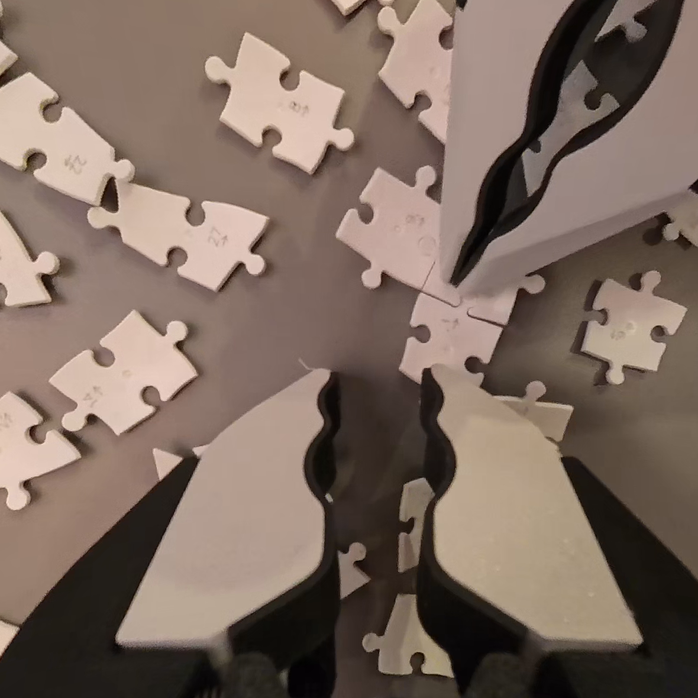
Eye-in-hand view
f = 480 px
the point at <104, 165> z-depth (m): 0.14
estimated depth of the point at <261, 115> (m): 0.15
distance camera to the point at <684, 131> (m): 0.09
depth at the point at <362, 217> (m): 0.15
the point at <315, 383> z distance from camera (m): 0.12
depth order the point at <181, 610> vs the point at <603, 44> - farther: point at <603, 44>
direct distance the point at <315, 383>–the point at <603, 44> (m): 0.14
